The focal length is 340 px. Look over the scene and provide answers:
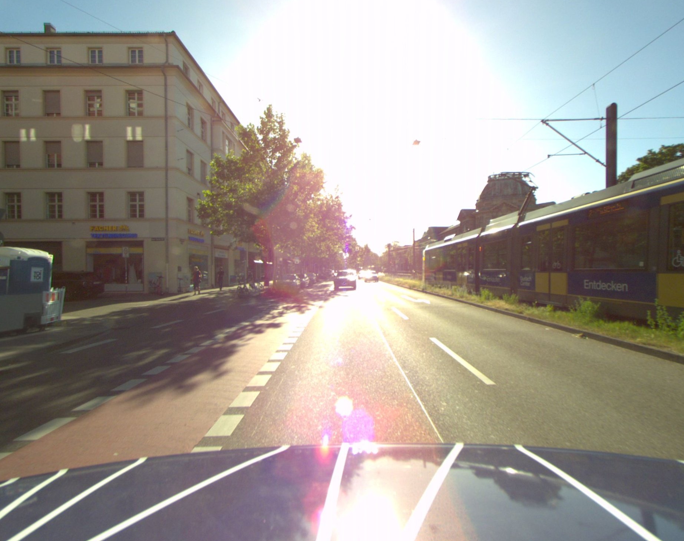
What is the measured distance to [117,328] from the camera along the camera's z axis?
36.2 feet

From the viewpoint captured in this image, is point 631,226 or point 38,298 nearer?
point 631,226

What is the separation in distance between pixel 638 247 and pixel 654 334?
6.04ft

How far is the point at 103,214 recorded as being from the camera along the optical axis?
27979 millimetres

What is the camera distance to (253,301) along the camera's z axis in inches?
770

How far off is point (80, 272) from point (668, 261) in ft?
94.5

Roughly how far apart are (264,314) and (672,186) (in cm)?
1205

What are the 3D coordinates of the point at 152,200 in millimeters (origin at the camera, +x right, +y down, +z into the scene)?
(-12552, -4583, 22669)

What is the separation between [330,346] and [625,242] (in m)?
6.78

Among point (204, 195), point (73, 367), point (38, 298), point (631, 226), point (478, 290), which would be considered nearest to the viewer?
point (73, 367)

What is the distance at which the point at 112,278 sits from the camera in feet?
78.3

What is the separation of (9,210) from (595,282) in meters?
32.6

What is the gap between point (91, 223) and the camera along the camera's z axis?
74.6 feet

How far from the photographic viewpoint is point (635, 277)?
6944 mm

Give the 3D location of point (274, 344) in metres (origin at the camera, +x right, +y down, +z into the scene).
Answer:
(-1.54, 1.71, 7.81)

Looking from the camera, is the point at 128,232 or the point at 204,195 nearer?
the point at 128,232

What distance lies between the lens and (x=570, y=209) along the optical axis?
940 cm

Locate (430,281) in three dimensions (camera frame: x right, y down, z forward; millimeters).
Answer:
(6359, 809, 24095)

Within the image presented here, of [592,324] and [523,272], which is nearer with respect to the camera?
[592,324]

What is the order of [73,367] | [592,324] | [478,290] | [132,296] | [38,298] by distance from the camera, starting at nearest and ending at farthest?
[73,367], [592,324], [38,298], [478,290], [132,296]

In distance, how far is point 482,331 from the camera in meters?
8.54

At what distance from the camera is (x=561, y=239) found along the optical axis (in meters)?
9.48

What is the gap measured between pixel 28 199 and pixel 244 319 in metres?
21.5
